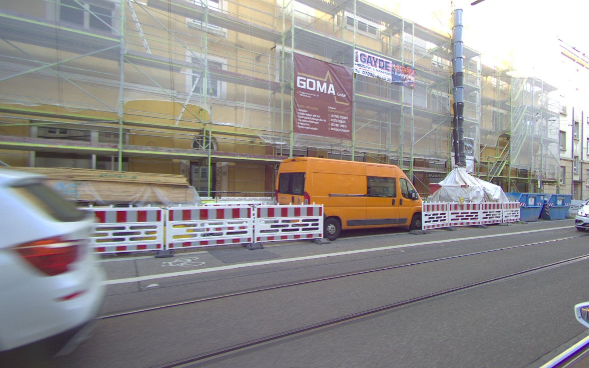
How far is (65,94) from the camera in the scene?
948 centimetres

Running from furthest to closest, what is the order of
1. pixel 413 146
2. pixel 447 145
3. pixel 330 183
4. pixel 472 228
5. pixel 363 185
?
pixel 413 146, pixel 447 145, pixel 472 228, pixel 363 185, pixel 330 183

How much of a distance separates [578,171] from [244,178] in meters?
36.8

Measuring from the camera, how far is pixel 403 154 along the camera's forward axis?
14.9 m

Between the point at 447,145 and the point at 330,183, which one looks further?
the point at 447,145

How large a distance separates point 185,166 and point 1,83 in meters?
5.51

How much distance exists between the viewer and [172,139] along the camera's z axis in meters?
11.2

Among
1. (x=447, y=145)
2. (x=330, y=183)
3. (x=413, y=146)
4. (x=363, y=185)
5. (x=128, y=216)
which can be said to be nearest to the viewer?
(x=128, y=216)

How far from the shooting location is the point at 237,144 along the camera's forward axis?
12.3 metres

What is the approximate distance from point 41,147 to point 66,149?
541 mm

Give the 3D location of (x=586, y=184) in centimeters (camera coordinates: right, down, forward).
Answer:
(3131, -20, 3269)

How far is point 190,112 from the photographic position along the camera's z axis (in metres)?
11.5

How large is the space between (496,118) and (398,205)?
18.4 metres

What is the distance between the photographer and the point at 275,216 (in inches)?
324

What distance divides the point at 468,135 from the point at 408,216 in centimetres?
1415

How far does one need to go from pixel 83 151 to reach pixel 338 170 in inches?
296

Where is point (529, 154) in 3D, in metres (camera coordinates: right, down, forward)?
(16.86, -2.23, 21.84)

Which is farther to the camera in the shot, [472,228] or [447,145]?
[447,145]

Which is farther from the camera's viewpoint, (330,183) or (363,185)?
(363,185)

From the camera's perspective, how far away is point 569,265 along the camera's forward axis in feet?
20.0

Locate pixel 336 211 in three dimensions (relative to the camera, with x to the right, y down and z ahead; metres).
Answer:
(1.20, 0.74, 9.22)

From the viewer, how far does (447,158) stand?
1660cm

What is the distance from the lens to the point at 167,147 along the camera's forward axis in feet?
30.9
